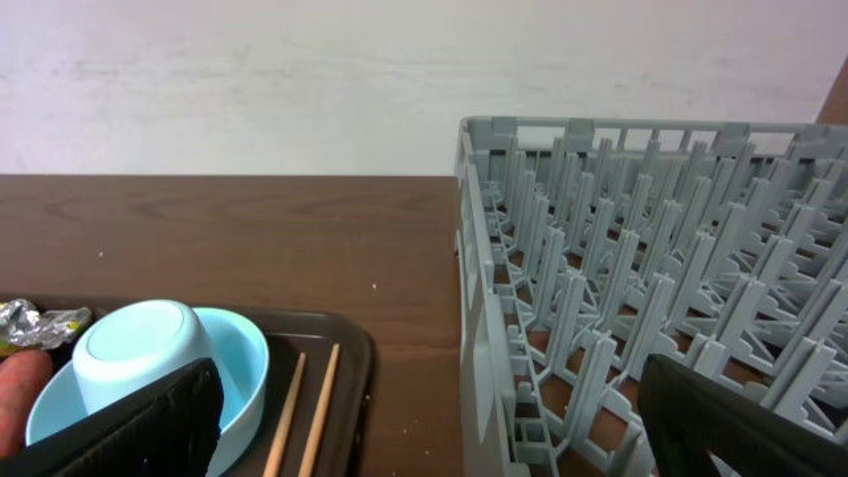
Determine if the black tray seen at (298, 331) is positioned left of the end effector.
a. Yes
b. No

a

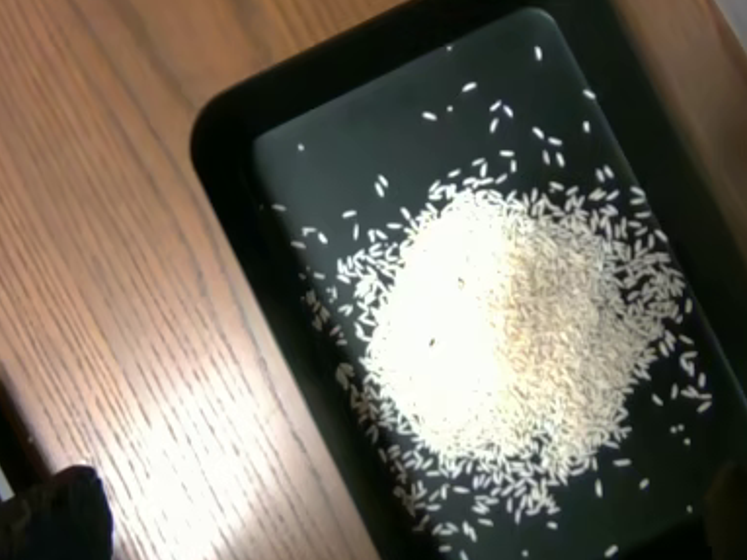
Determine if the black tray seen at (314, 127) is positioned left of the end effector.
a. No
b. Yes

b

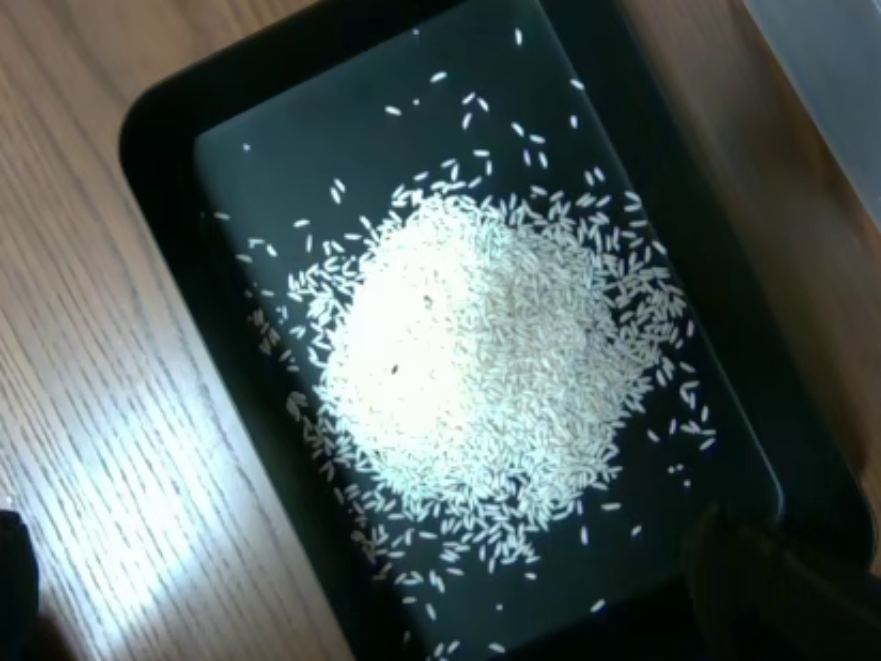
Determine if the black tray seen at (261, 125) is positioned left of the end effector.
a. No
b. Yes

b

